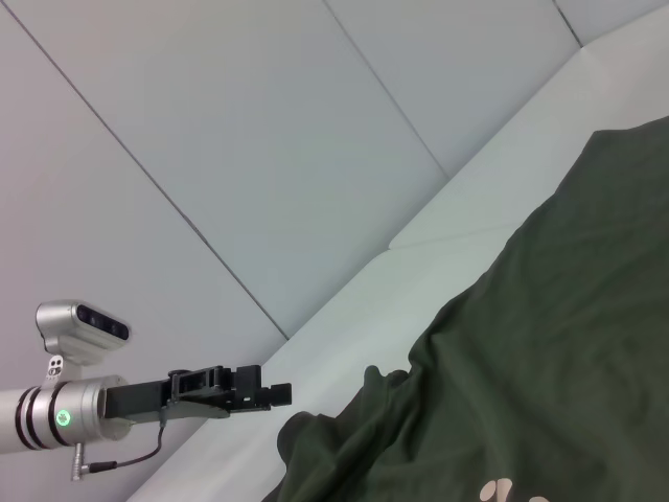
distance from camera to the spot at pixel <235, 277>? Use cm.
90.7 cm
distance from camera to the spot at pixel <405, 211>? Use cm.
102.9 cm
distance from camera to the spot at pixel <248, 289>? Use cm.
91.3 cm
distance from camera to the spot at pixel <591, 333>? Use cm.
43.1 cm
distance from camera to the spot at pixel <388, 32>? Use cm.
103.1 cm
